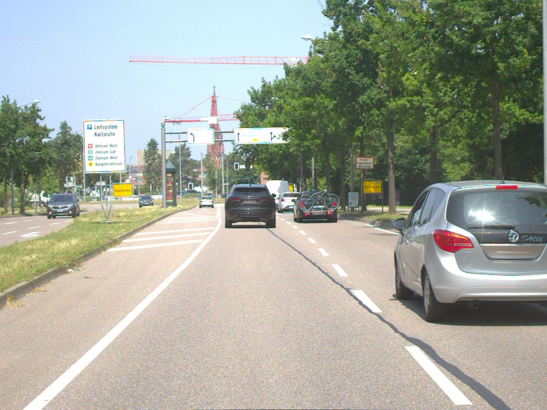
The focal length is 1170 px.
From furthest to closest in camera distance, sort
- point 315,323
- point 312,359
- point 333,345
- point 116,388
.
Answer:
point 315,323, point 333,345, point 312,359, point 116,388

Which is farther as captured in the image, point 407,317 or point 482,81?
point 482,81

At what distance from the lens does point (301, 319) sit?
13.4m

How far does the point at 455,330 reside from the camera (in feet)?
40.6

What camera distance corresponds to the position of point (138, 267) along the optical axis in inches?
854

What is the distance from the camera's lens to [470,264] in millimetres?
11972

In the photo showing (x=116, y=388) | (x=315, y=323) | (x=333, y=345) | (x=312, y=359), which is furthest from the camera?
(x=315, y=323)

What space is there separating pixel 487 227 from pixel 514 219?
0.93 ft

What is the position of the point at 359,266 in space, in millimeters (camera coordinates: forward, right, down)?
(22106, 1628, 1152)

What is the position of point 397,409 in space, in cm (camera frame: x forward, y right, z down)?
(806, 85, 140)

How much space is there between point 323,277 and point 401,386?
1049 centimetres

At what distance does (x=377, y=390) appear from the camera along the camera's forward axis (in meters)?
8.78

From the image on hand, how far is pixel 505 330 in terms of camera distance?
12.3m

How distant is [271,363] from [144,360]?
1.12 metres

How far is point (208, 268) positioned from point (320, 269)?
83.5 inches

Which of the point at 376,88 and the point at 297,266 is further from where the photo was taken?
the point at 376,88

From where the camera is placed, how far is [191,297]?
52.4ft

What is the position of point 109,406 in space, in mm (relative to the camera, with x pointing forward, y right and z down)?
(8096, -1132, 1383)

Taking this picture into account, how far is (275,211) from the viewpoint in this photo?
43.0 metres

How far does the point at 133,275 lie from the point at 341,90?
36138 millimetres

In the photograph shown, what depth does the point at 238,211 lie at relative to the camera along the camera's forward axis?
4279 cm

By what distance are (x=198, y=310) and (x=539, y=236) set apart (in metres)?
4.40

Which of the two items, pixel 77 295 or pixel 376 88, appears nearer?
pixel 77 295
